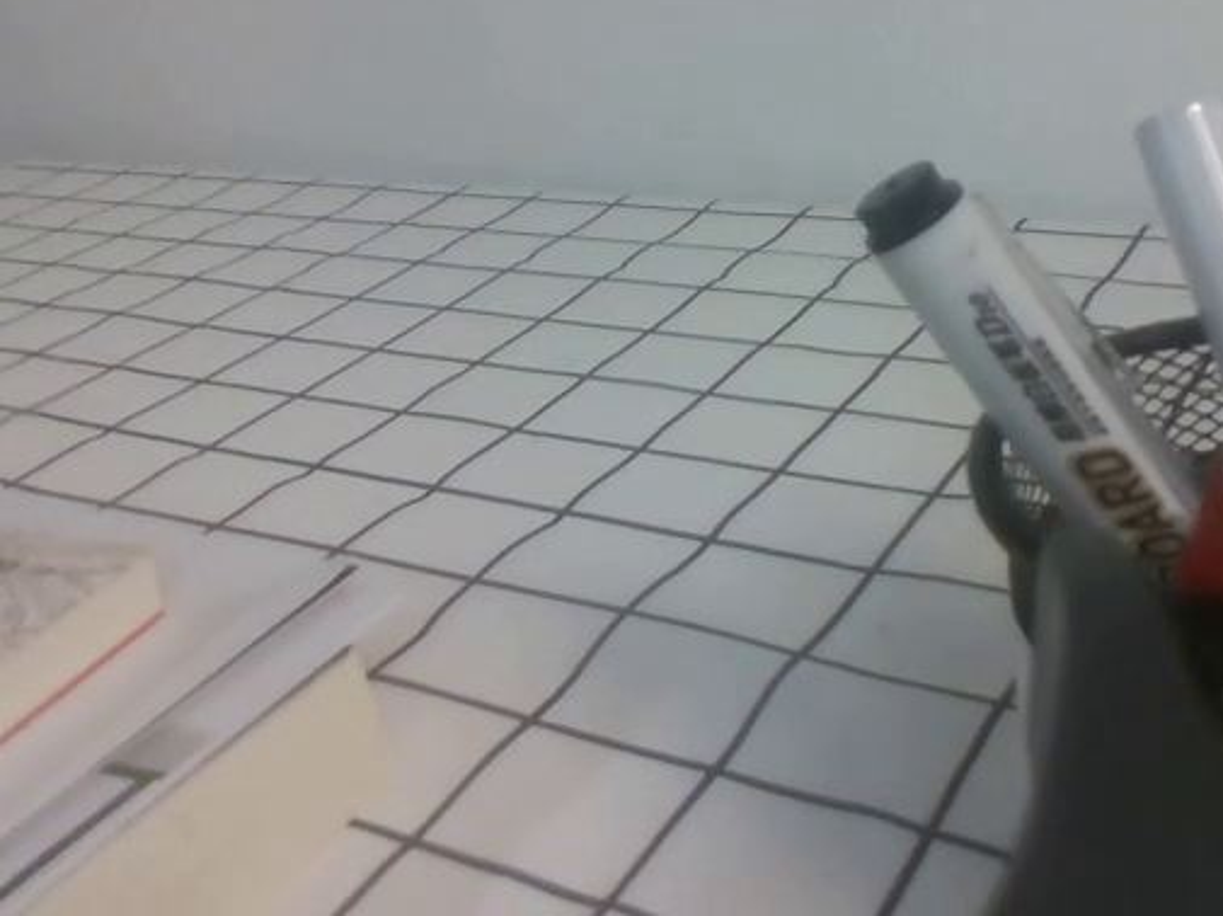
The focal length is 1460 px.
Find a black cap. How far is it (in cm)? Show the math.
Position in the image: (902, 207)
Edge pixels: (866, 229), (946, 179)
Size in pixels = sqrt((946 - 866)^2 + (229 - 179)^2) = 94 px
Real size ≈ 1.3 cm
Distance from the camera = focal length * real size / size in pixels = 1460 * 1.3 / 94 = 20.2 cm
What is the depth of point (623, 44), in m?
0.675
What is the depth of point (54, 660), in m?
0.302
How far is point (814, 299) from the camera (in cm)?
55.9
